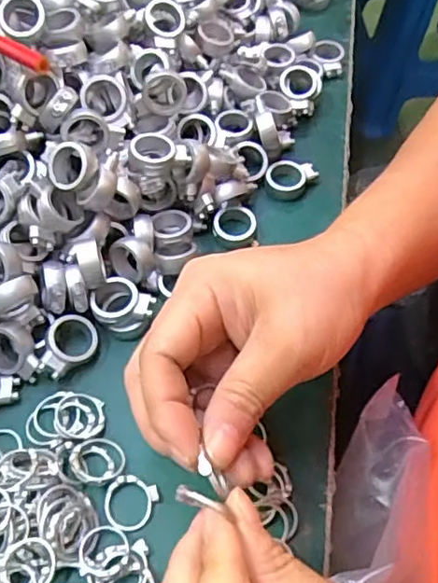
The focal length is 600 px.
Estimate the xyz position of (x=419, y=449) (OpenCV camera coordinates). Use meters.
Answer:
(0.092, 0.072, 0.278)

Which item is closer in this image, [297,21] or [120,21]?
[120,21]

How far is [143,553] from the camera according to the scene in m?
0.269

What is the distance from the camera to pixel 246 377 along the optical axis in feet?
0.761

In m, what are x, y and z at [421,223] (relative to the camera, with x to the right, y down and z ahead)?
(0.093, -0.032, 0.275)

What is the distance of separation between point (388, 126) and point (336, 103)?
0.915 metres

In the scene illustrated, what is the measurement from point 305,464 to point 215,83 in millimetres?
244

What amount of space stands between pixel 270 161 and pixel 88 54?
12.8 cm

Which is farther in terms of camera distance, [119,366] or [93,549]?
[119,366]

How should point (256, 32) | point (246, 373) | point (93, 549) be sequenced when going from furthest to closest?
point (256, 32) > point (93, 549) > point (246, 373)

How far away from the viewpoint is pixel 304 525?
27.8 centimetres

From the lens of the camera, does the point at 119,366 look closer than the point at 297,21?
Yes

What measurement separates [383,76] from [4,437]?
1.078 metres

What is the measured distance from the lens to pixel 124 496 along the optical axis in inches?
11.24

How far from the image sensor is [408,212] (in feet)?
0.896

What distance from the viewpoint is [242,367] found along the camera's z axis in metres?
0.235

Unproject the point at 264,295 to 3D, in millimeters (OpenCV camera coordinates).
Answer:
(18, 1, 234)

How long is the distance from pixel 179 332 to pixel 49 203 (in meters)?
0.134

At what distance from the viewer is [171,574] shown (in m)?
0.205

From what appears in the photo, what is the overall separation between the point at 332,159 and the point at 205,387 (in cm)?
20.3

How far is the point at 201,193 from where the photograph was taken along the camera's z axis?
34.6 cm

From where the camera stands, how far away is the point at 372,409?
0.980 feet

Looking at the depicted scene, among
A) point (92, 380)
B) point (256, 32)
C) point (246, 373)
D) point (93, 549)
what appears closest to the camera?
point (246, 373)
